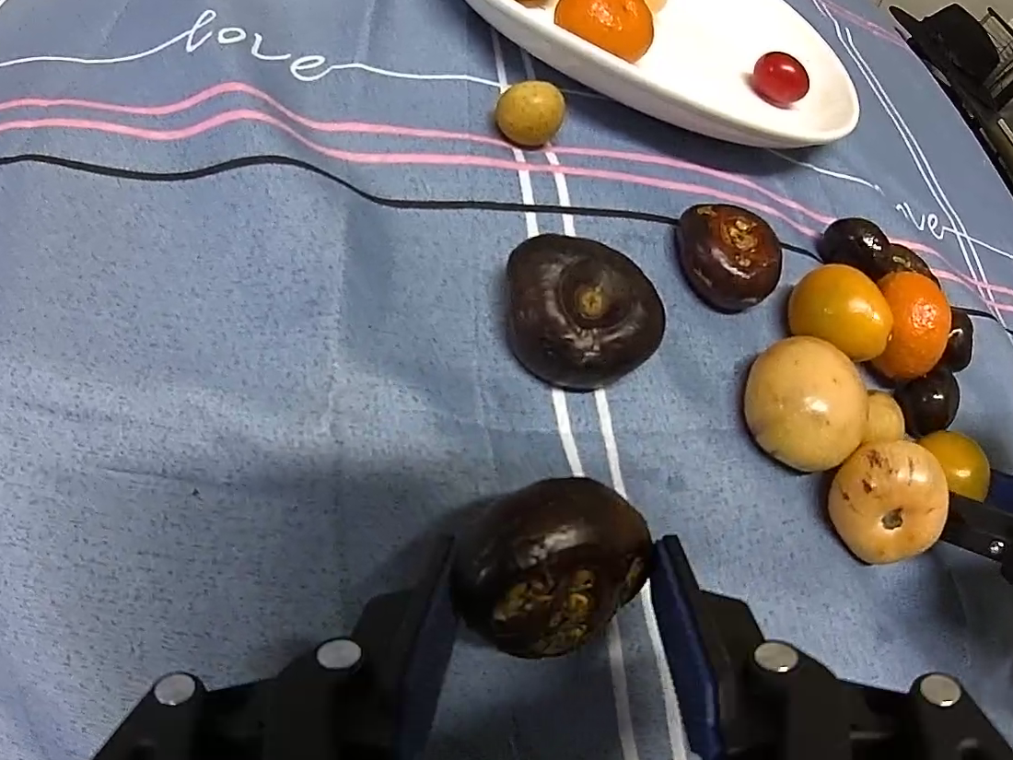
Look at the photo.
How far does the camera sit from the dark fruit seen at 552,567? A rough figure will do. The dark fruit seen at 552,567 sits 100 mm from the camera.
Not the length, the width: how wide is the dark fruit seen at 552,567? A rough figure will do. The real-world width of the dark fruit seen at 552,567 is close to 40 mm.
